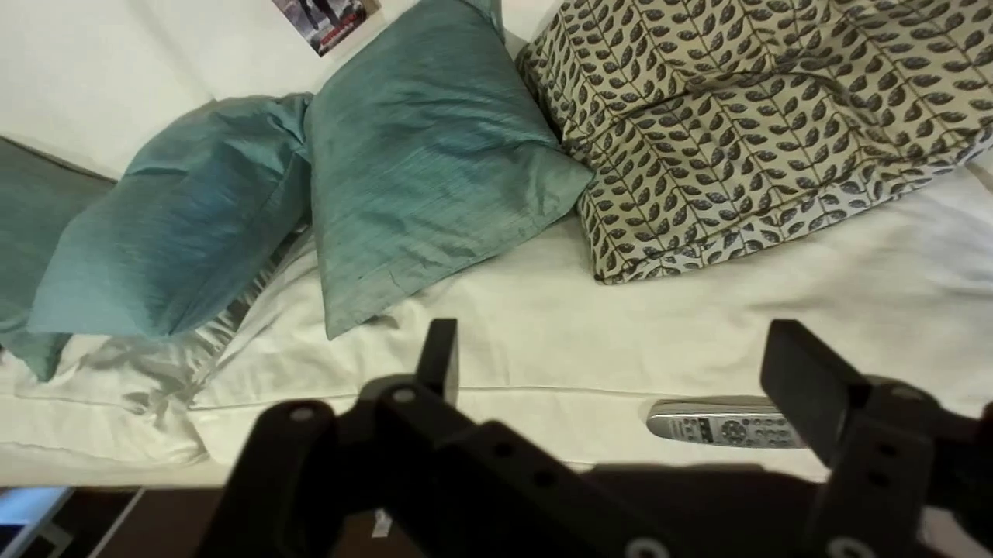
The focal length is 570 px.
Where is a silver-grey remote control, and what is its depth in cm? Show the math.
Location: (718, 421)
Opposite edges: (724, 445), (728, 397)
Size in pixels = √((728 - 724)² + (445 - 397)²) = 48 px
Physical size ≈ 4.8 cm
Distance from the camera = focal length · physical size / size in pixels = 570 · 4.8 / 48 = 57.0 cm
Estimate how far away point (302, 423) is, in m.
0.10
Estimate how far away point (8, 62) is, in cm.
95.2
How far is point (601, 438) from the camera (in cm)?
66.2
